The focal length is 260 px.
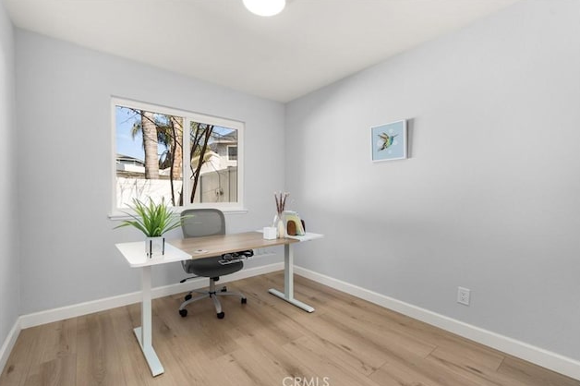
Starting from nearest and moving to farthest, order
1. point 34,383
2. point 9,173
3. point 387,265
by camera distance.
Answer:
point 34,383, point 9,173, point 387,265

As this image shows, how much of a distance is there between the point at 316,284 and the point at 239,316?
1188 mm

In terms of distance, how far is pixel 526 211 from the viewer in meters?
1.83

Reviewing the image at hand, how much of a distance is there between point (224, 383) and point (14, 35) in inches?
124

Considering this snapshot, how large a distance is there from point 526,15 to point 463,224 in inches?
61.7

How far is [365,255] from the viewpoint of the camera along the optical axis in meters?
2.86

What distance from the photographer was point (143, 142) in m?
2.91

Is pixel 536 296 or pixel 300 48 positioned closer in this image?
pixel 536 296

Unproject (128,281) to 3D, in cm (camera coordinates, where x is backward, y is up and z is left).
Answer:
(-268, -91, 166)

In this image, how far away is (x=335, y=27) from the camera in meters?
2.17

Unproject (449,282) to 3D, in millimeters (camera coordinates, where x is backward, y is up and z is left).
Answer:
(-2209, -762, -1362)

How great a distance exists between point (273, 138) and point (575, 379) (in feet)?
12.0

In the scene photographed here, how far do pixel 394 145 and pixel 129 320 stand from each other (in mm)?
2993

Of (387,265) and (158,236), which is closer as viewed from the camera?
(158,236)

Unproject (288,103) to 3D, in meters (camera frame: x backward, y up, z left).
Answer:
(-3.97, 1.36, 0.02)

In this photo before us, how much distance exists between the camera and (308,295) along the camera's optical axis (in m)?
2.98

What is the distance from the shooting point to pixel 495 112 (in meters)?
1.96

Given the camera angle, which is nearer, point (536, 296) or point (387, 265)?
point (536, 296)

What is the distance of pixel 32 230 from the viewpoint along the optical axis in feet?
7.34

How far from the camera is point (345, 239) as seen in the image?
3.09m

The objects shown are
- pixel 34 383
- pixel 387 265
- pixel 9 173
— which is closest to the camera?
pixel 34 383

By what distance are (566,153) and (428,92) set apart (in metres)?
1.08

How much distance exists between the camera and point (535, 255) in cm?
179
